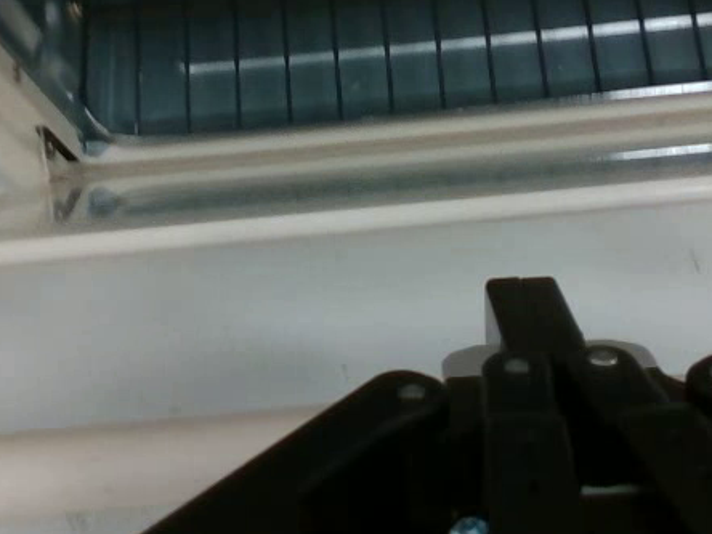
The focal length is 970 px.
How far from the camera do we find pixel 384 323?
47.0cm

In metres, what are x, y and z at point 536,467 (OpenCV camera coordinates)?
(0.021, 0.023, 0.114)

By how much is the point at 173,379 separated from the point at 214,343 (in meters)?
0.03

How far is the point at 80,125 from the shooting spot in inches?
17.51

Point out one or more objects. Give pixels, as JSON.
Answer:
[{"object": "handle", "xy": [69, 472]}, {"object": "wire rack", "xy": [470, 16]}]

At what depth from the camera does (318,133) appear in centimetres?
44.5

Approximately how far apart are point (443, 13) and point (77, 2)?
0.18 metres

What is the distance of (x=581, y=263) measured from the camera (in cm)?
47.0

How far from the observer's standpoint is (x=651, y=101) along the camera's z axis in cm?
41.8

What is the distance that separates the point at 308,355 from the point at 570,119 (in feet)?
0.54

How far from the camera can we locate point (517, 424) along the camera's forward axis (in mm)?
124

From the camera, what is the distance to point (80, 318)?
19.10 inches

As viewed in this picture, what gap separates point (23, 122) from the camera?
405 mm

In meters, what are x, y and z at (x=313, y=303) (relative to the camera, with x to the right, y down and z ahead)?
(-0.021, 0.018, 0.477)

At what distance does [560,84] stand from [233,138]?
0.536 ft
